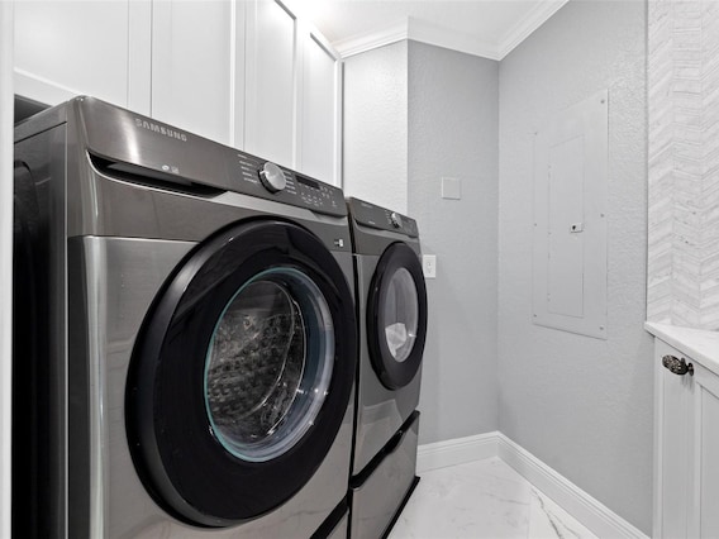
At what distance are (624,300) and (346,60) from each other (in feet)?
6.00

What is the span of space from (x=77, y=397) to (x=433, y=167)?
1.80 meters

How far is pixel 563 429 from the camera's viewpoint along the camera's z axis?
1694 millimetres

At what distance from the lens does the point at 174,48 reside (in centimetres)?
121

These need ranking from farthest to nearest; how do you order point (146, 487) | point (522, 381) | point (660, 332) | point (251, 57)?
point (522, 381) → point (251, 57) → point (660, 332) → point (146, 487)

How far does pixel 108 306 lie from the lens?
1.88 feet

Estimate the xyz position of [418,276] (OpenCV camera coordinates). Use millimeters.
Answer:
(254, 30, 1638)

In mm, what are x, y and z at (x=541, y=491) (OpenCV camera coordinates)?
(863, 1052, 1792)

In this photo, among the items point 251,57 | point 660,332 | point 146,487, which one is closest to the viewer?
point 146,487

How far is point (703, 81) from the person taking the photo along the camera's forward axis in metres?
1.17

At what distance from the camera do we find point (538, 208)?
72.7 inches

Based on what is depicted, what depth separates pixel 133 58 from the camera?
1.11m

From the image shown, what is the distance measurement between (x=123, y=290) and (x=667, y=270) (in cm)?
155

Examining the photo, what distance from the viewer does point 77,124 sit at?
0.57 metres

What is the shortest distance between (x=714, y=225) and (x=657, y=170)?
262 mm

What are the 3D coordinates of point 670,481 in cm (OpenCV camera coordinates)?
(94, 64, 113)

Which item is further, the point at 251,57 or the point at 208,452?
the point at 251,57

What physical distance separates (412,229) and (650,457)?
1.21 meters

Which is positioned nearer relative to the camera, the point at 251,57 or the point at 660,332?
the point at 660,332

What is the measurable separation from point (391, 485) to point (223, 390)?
38.4 inches

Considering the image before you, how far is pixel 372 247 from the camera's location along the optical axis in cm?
129

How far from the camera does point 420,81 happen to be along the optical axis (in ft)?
6.54
